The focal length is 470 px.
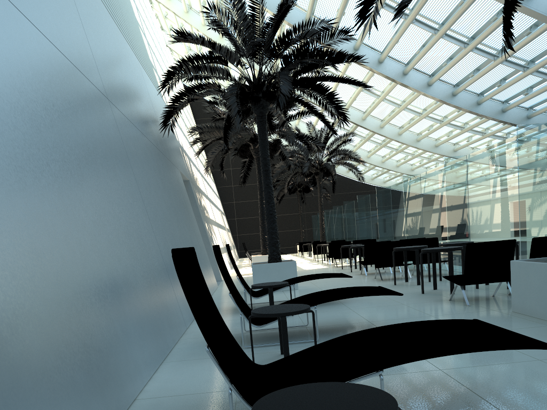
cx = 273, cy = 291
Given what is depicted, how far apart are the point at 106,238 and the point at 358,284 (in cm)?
717

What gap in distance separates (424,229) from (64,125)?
1095cm

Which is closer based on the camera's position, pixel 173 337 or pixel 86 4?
pixel 173 337

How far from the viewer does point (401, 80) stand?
1637cm

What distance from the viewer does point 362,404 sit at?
174 centimetres

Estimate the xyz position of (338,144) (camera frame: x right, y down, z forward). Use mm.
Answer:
(3189, -7211, 22883)

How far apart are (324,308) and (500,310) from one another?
8.33ft

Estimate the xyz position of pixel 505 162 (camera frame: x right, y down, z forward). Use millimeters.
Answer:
(4385, -2445, 8819)

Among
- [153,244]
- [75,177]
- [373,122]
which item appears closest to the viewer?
[75,177]

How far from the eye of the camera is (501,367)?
3680 mm

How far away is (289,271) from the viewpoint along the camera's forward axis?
10.4 m

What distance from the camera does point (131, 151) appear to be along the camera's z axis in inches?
264

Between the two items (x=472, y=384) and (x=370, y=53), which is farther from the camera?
(x=370, y=53)

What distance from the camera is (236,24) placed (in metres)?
9.19

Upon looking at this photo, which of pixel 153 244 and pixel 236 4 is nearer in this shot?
pixel 153 244

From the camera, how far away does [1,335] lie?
7.13 feet

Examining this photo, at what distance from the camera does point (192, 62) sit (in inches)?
402

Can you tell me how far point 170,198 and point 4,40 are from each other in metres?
5.69

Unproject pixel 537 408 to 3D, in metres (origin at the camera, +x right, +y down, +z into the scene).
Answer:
(1.60, 0.71, 2.83)

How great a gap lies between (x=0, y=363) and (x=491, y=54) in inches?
610

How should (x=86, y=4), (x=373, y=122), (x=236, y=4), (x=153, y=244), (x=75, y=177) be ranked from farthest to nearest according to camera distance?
(x=373, y=122)
(x=236, y=4)
(x=86, y=4)
(x=153, y=244)
(x=75, y=177)

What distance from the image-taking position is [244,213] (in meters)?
35.1

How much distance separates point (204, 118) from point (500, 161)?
1136 inches
